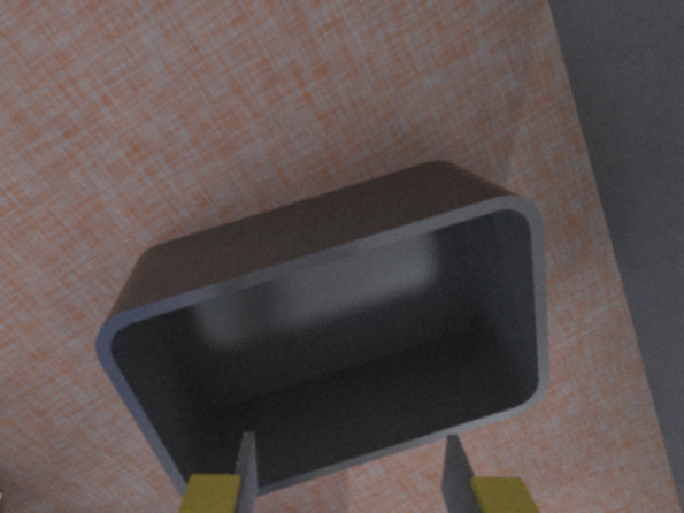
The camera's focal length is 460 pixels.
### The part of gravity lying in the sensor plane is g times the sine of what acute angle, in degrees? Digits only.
25

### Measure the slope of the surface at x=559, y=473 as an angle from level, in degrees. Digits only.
0

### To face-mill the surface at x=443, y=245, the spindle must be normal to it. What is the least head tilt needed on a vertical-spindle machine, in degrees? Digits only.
0

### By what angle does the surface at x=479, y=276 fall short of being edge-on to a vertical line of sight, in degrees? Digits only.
0

